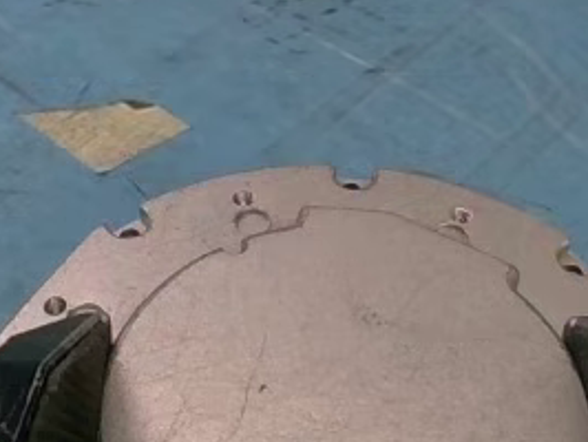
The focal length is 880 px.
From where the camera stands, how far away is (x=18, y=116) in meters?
0.192

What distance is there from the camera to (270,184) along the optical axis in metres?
0.125

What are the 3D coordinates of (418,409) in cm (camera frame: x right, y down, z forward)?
(1.4, 2.1, 9.6)

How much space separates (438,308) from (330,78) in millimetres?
109

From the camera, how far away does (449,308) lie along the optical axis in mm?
107

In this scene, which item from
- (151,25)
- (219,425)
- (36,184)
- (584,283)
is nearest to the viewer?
(219,425)

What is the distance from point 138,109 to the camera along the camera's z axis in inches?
7.68

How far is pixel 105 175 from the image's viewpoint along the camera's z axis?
18.1cm

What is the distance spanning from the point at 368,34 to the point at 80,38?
0.071 m

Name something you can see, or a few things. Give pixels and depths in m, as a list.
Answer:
- small tan scrap (105, 131): 0.190 m

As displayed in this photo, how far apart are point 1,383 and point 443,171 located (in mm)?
124

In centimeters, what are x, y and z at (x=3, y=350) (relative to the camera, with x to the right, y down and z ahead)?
(-3.0, 1.3, 8.7)

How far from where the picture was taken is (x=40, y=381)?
8.1 cm

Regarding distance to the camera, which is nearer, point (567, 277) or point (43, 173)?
point (567, 277)

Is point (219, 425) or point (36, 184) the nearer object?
point (219, 425)

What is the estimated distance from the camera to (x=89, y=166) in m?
0.182

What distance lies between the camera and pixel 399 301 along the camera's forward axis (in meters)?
0.107

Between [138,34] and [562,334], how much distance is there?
0.463ft
